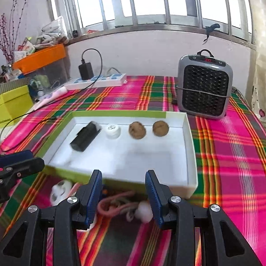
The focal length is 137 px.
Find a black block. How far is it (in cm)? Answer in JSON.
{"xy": [85, 136], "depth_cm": 24.3}
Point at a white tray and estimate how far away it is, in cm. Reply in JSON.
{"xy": [190, 150], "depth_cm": 17.5}
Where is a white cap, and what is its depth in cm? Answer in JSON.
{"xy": [113, 131], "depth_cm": 24.1}
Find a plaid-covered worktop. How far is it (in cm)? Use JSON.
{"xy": [233, 168], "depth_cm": 16.4}
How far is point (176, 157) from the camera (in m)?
0.202
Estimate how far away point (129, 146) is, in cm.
23.4
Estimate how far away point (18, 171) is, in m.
0.113
